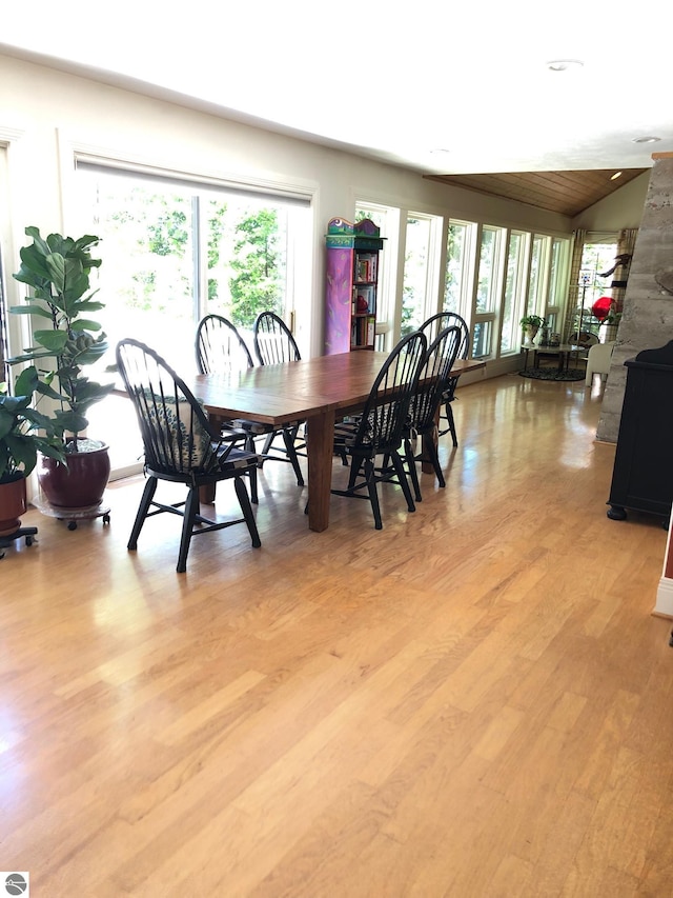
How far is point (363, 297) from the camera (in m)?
6.20
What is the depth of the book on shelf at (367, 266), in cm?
607.4
